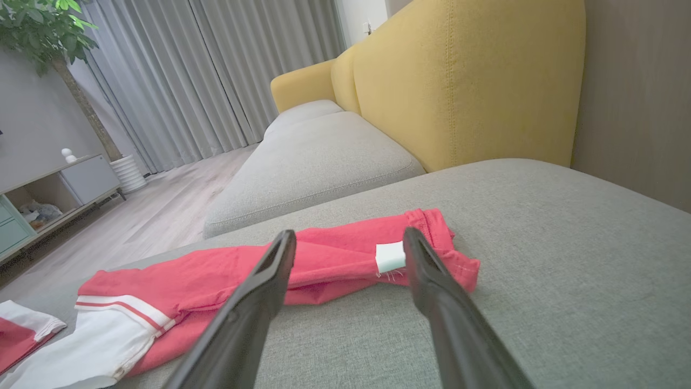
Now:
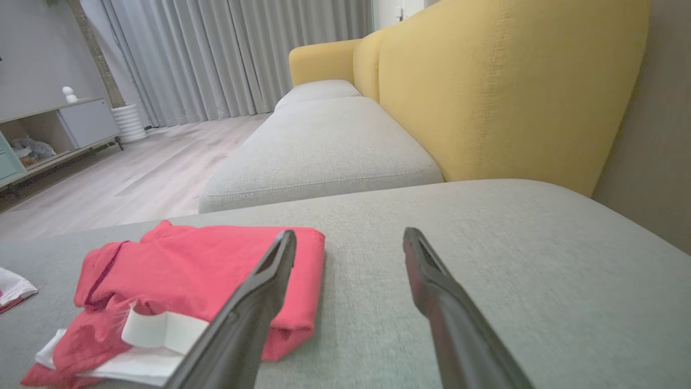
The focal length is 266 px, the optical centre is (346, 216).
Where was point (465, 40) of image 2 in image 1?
[420, 44]
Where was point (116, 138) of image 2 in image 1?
[118, 190]
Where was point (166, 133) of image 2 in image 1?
[165, 177]
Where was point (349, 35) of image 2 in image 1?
[324, 58]
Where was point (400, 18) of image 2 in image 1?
[369, 33]
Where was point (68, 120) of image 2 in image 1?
[70, 179]
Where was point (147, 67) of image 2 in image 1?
[138, 118]
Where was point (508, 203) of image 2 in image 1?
[478, 181]
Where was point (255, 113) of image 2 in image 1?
[246, 145]
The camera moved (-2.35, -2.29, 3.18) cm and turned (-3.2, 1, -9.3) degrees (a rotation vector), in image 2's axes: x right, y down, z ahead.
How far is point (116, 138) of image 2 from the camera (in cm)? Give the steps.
Same point in image 1: (118, 190)
Lens distortion: small
Corrected for the turn = (118, 190) rotated by (3.2, -1, 9.3) degrees = (116, 136)
Parallax in y = 136 − 138 = -2 px, too small to triangulate
Depth by eye ≈ 244.2 cm
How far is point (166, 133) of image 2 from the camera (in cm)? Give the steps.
Same point in image 1: (165, 177)
Lens distortion: small
Corrected for the turn = (165, 177) rotated by (3.2, -1, 9.3) degrees = (166, 131)
Parallax in y = 131 − 133 = -2 px, too small to triangulate
Depth by eye ≈ 294.8 cm
